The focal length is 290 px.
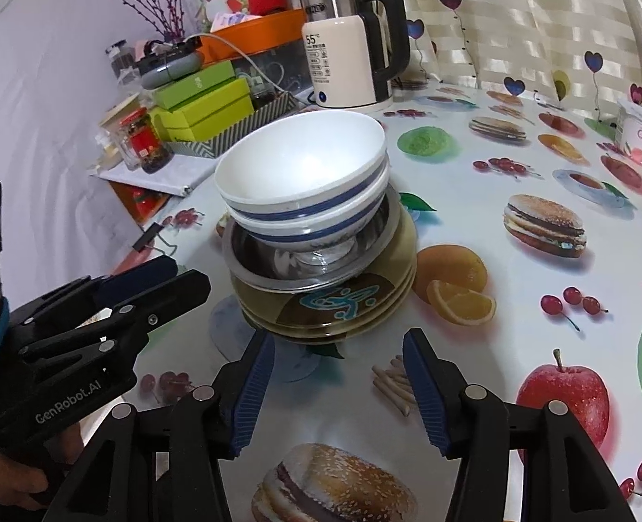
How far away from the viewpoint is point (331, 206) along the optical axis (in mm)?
148

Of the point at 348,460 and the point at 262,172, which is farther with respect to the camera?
the point at 262,172

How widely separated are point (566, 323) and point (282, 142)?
25.9 centimetres

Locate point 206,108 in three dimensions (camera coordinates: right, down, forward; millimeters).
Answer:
(-211, -275, 450)

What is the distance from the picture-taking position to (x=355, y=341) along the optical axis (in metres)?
0.20

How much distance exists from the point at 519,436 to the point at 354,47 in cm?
49.7

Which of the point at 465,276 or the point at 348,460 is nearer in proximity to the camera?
the point at 348,460

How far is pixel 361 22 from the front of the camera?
13.35 inches

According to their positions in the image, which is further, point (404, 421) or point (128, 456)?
point (404, 421)

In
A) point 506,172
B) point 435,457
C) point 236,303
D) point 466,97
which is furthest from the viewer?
point 466,97

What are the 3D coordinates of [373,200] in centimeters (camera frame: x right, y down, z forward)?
(2.9, -3.4, 16.0)

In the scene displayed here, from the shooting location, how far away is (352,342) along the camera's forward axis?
20.1cm

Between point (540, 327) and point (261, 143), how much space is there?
25.0cm

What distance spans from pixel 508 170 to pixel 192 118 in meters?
0.50

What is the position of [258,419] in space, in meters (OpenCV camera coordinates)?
(-0.044, 0.108, 0.176)

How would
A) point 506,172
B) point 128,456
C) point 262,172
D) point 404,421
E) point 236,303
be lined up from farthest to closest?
point 506,172
point 236,303
point 262,172
point 404,421
point 128,456

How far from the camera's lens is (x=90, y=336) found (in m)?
0.09

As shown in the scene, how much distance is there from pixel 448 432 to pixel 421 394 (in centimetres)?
2.7

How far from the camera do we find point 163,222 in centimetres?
37.1

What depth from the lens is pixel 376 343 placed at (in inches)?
7.68

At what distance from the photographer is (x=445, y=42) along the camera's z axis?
1.464ft

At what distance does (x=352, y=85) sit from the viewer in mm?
419

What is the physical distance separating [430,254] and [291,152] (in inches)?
5.51
